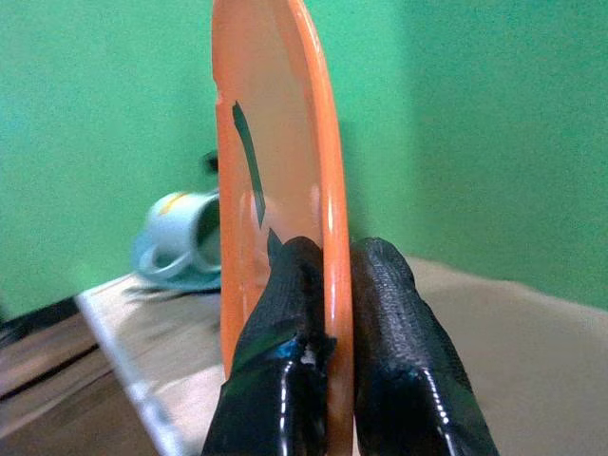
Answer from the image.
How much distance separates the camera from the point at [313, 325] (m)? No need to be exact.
0.06 m

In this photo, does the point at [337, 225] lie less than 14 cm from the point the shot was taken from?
Yes

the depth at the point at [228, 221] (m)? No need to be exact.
0.22 m

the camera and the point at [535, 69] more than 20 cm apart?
Yes

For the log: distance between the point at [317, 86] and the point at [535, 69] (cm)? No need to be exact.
26 cm

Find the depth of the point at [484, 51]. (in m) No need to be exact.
0.28 m

